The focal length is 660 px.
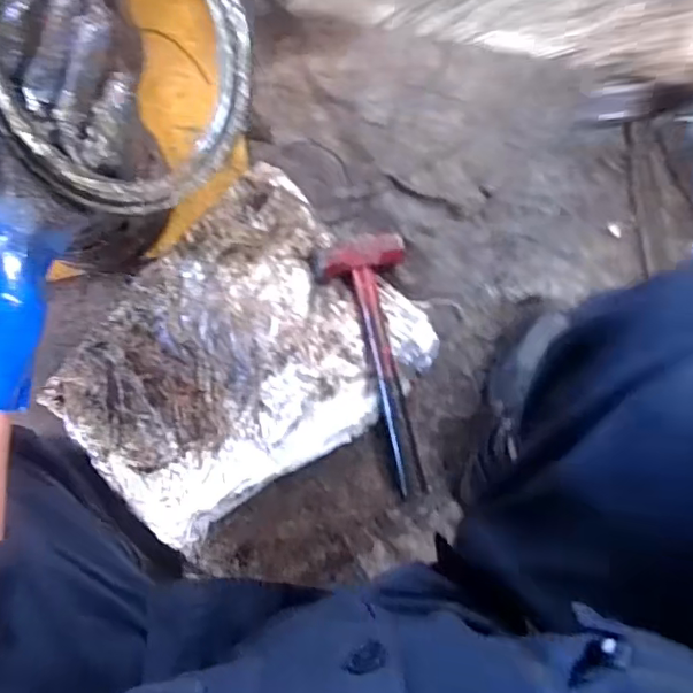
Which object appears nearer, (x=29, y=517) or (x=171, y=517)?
(x=29, y=517)

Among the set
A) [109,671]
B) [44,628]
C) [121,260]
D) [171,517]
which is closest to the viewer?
[44,628]

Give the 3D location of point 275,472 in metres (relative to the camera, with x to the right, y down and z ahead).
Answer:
(-0.090, 0.152, 0.784)

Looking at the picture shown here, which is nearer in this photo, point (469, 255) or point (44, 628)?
point (44, 628)

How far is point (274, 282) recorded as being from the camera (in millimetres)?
842

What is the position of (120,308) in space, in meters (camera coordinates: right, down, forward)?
(-0.300, -0.050, 0.829)

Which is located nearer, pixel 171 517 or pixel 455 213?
pixel 171 517

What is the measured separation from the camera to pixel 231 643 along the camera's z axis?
474 millimetres

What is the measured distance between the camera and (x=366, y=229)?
2.886 feet

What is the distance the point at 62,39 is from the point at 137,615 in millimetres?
377

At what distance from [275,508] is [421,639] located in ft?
1.68

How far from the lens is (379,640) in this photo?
330 mm

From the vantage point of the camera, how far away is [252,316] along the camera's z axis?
82.4 centimetres

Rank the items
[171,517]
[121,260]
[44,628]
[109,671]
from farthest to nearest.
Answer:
[121,260], [171,517], [109,671], [44,628]

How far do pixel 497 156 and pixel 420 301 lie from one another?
0.692 ft

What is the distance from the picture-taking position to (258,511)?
81.9cm

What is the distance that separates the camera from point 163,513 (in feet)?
2.44

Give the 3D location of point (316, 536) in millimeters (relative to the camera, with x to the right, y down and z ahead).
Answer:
(-42, 234, 809)

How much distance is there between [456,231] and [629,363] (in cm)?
50.1

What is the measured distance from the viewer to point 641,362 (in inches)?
16.15

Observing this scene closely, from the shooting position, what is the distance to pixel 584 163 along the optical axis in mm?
901

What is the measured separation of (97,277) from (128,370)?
141 mm

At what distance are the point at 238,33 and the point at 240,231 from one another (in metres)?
0.53
